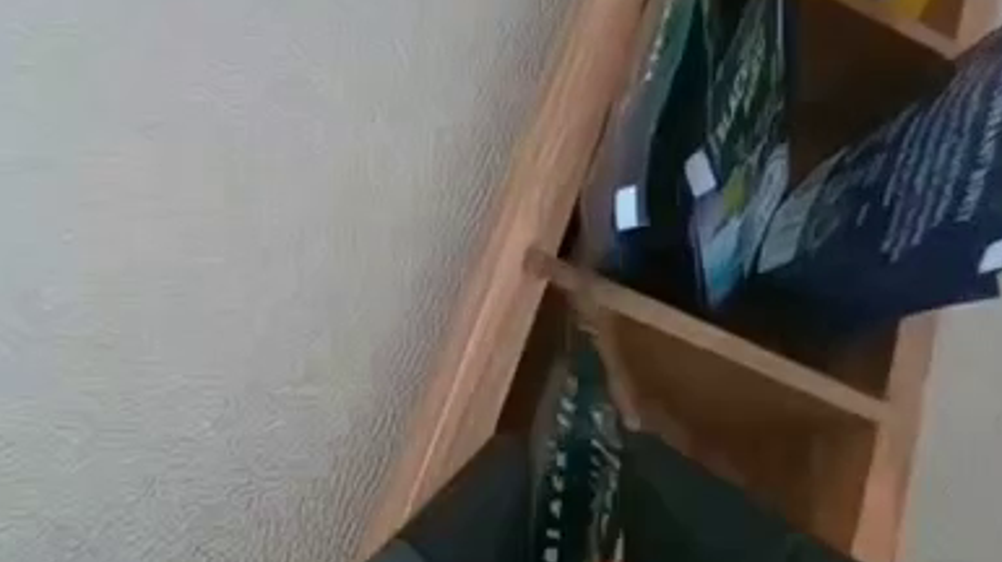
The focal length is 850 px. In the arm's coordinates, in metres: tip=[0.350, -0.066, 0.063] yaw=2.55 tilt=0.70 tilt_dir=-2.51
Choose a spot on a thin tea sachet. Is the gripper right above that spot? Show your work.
Thin tea sachet: pixel (571, 477)
Spot straight below the gripper: (572, 477)
Error right in the image ≈ 0.000 m
Error up in the image ≈ 0.000 m
Image right, in the arm's axes = (cos(yaw), sin(yaw)) = (cos(2.55), sin(2.55)) = (-0.830, 0.558)
Image up, in the arm's axes = (-sin(yaw), cos(yaw)) = (-0.558, -0.830)
Move = error right · image right + error up · image up = 0.000 · (-0.830, 0.558) + 0.000 · (-0.558, -0.830) = (0.000, 0.000) m
Goal = tip + move = (0.350, -0.066) + (0.000, 0.000) = (0.350, -0.066) m
Length of the move = √(0.000² + 0.000²) = 0.000 m
Lined up (within 0.02 m)? 0.000 < 0.02, so yes
